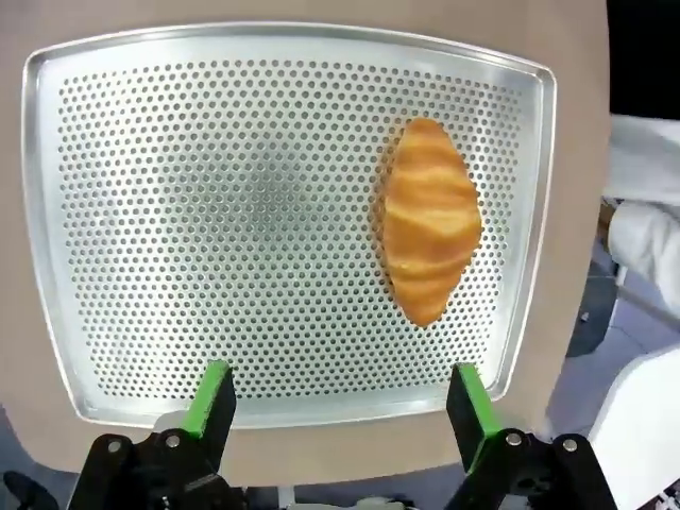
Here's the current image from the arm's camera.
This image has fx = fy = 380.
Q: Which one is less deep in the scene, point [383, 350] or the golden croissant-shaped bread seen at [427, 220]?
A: The nearer one is the golden croissant-shaped bread seen at [427, 220].
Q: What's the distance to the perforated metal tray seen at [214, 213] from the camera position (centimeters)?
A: 25.1 centimeters or so.
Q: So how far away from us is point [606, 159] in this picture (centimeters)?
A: Somewhere near 29.7 centimeters.
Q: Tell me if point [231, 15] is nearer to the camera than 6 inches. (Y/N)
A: N
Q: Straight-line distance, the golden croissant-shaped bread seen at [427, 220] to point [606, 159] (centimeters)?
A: Approximately 22.2 centimeters.
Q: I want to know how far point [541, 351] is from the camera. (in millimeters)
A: It's 350 millimeters away.
